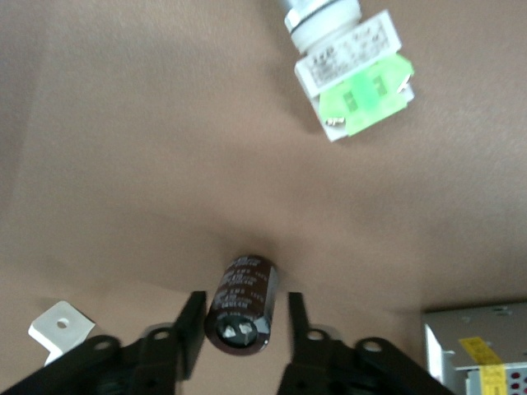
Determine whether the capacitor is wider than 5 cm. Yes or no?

no

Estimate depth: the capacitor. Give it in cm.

14 cm

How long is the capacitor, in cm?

5 cm

